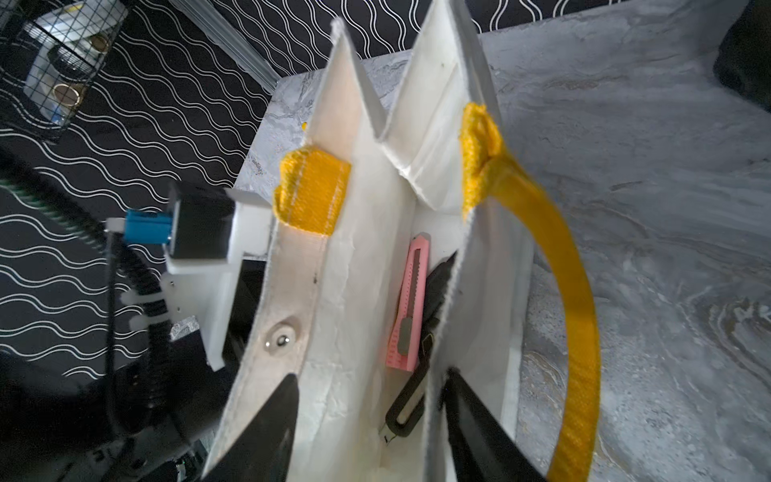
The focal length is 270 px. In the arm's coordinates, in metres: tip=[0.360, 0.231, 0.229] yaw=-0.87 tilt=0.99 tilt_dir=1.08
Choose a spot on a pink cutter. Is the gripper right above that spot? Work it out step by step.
Pink cutter: pixel (411, 309)
Where the gripper would land: (482, 376)
Gap right in the image ≈ -0.053 m
Gap up in the image ≈ 0.058 m
Image right, in the arm's axes = (cos(yaw), sin(yaw)) = (cos(-0.87), sin(-0.87)) = (0.645, -0.764)
Image up, in the arm's axes = (-sin(yaw), cos(yaw)) = (0.764, 0.645)
Move = gap right * image right + gap up * image up = -0.053 * (0.645, -0.764) + 0.058 * (0.764, 0.645) = (0.010, 0.078) m
New position = tip + move = (0.360, 0.231) + (0.010, 0.078) = (0.370, 0.309) m
Distance to move = sqrt(0.010^2 + 0.078^2) = 0.079 m
Lined up (within 0.02 m)? 0.079 >= 0.02, so no
